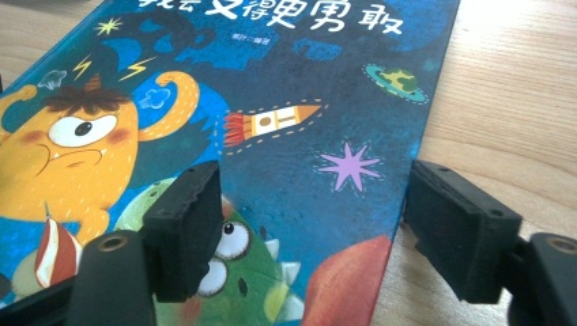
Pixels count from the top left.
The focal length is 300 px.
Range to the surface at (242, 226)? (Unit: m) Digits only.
0.106

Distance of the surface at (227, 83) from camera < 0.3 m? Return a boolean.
true

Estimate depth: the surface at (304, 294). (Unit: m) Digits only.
0.092

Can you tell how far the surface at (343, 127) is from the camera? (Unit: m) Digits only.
0.122

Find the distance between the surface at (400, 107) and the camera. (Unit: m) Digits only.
0.123

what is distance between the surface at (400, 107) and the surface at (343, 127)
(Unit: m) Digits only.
0.025

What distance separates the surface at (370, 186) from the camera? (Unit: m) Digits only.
0.107

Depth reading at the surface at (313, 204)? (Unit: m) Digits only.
0.107

